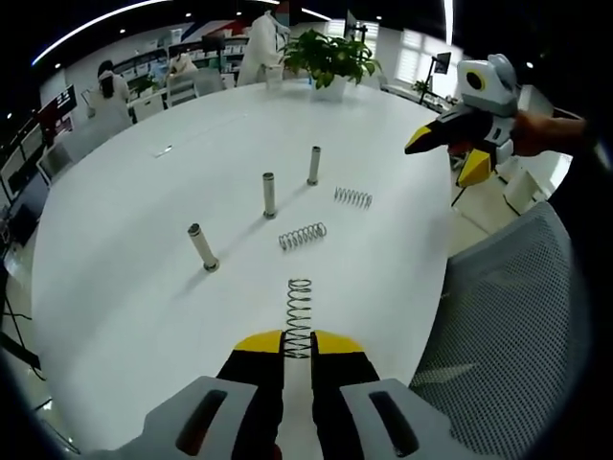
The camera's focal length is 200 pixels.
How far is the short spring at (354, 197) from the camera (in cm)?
27.9
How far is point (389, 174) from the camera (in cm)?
33.3
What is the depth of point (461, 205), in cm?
170.1
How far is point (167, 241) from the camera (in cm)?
21.0
